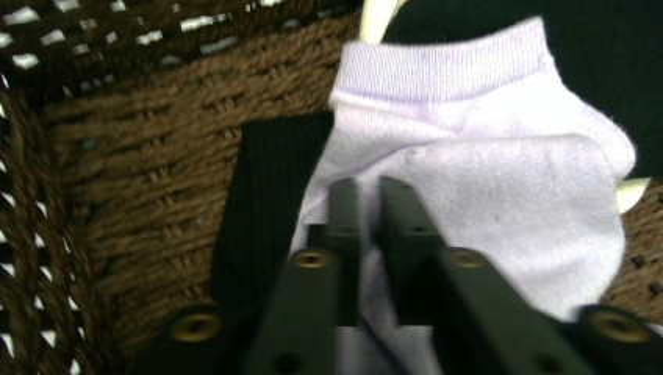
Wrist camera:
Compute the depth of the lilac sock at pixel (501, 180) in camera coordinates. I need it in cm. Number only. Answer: 8.8
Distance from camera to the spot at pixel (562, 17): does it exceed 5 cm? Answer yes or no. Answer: Yes
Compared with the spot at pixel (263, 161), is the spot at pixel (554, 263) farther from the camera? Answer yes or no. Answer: No
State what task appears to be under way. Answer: The gripper seems to be picking up a piece of clothing from a basket.
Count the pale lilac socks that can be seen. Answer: One sock.
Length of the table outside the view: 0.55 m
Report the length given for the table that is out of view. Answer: The table's given length is 0.55 m.
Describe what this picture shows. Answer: A black gripper with brass-coloured round fittings reaches over a pale lilac sock lying with dark fabric in a brown woven basket.
